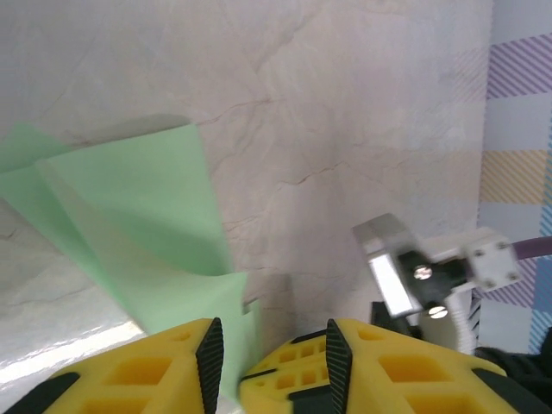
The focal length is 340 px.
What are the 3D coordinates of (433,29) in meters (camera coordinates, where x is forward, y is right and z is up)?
(0.341, 0.165, 0.182)

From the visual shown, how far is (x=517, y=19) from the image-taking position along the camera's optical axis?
525mm

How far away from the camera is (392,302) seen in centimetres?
14.8

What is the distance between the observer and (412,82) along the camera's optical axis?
1.036 ft

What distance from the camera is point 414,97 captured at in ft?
1.057

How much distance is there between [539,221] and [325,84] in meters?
0.514

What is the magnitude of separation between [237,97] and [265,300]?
0.113 meters

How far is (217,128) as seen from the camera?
16.1 cm

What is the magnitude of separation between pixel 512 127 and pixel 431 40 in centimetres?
30.7

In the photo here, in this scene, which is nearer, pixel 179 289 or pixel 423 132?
pixel 179 289

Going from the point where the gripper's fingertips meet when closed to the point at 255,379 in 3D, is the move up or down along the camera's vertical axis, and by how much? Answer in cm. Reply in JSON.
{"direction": "down", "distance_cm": 5.7}

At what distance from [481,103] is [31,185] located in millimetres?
571

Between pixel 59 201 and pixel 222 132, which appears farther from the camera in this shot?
pixel 222 132

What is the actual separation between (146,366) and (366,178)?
0.757 ft

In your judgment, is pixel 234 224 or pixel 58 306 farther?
pixel 234 224

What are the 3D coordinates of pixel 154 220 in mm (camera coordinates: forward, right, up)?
(143, -49, -5)

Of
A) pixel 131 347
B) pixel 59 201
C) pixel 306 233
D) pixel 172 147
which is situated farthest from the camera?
pixel 306 233

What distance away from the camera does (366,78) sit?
0.255m

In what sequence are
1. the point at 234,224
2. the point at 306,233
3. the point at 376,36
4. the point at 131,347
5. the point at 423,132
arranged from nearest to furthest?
the point at 131,347, the point at 234,224, the point at 306,233, the point at 376,36, the point at 423,132

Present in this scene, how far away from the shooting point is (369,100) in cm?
26.1

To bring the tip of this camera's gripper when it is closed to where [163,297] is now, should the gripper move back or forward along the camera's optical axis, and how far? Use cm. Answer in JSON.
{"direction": "forward", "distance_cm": 5.6}

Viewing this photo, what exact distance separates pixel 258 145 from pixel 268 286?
81 millimetres

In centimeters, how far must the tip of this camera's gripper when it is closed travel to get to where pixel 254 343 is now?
10.9

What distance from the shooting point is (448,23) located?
0.372m

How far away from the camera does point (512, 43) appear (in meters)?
0.531

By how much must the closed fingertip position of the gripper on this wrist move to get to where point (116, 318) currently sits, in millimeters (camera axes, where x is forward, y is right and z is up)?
(41, -63, -9)

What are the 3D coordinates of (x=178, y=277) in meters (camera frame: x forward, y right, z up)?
(0.153, -0.042, -0.031)
